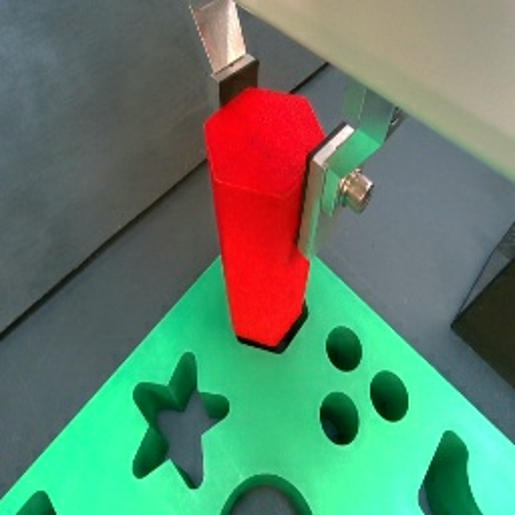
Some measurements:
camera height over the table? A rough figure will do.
0.23 m
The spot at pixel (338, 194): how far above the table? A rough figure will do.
0.15 m
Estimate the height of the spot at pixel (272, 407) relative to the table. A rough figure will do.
0.05 m
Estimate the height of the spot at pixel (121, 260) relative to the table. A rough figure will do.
0.00 m
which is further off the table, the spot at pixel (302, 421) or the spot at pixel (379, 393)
the spot at pixel (302, 421)
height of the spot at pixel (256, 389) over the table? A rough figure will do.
0.05 m
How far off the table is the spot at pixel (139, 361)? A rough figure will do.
0.05 m
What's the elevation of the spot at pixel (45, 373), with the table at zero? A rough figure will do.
0.00 m
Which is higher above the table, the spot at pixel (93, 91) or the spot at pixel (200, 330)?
the spot at pixel (93, 91)
